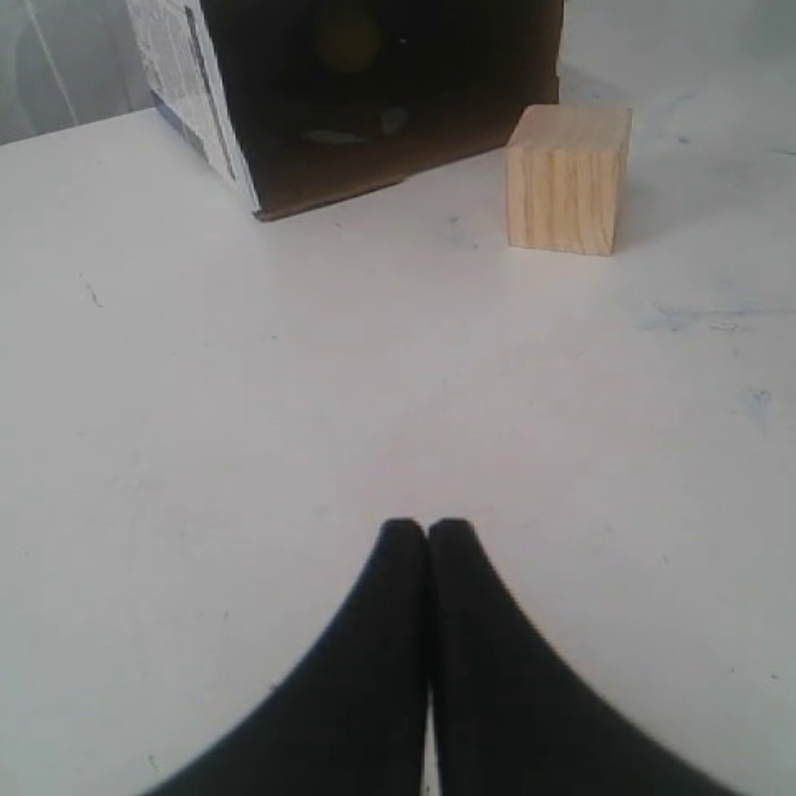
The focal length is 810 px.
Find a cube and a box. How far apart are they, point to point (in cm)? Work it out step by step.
Cube: at (569, 150), depth ≈ 42.7 cm
Box: at (307, 131), depth ≈ 60.1 cm
Gap across the image ≈ 16.9 cm
Depth gap = 60.1 − 42.7 = 17.4 cm
Total distance = √(gap across the image² + depth gap²) = √(16.9² + 17.4²) = 24.3 cm
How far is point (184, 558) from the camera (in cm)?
30.3
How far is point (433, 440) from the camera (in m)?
0.345
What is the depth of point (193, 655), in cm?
27.1
